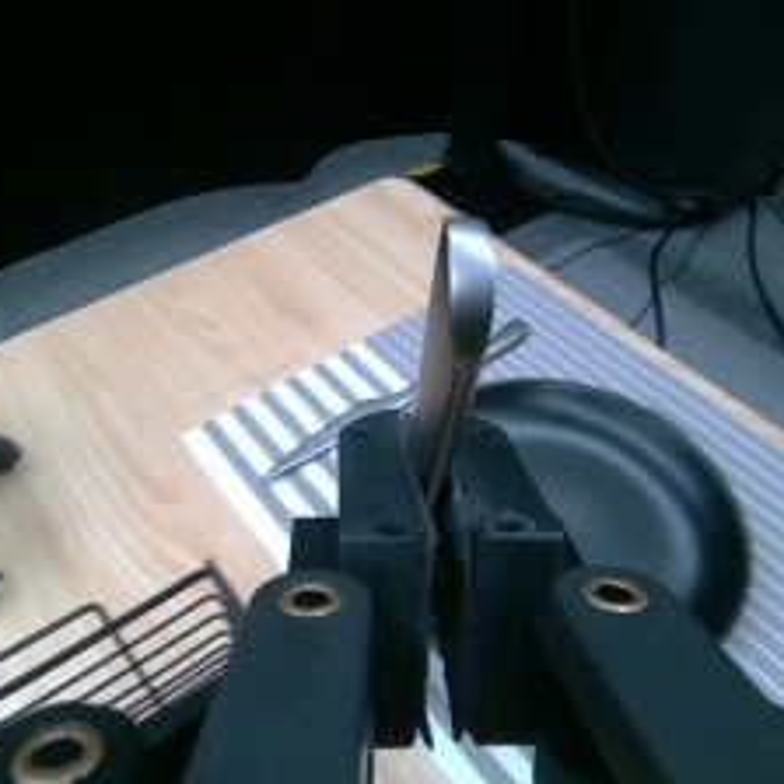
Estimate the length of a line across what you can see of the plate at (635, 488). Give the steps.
Real span ≈ 18.2 cm
Opposite edges: (518, 382), (741, 605)
Span in the image = √((741 - 518)² + (605 - 382)²) = 315 px
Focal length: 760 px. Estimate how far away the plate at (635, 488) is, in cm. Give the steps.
Depth = focal length · real span / span in the image = 760 · 18.2 / 315 = 43.9 cm
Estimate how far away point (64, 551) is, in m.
0.457
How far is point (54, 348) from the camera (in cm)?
57.6
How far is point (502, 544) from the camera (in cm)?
7.5
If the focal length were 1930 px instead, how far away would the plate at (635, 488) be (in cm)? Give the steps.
Depth = focal length · real span / span in the image = 1930 · 18.2 / 315 = 111.5 cm
